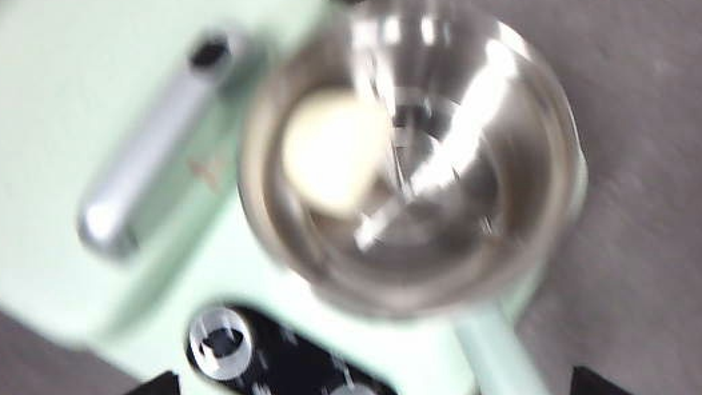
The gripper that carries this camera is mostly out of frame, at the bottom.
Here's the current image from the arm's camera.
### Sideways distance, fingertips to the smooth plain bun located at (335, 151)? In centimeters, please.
2.0 centimeters left.

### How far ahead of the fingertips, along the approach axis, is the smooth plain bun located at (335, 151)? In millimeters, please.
Roughly 184 millimeters ahead of the tips.

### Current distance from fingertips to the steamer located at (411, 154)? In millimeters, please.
roughly 205 millimeters

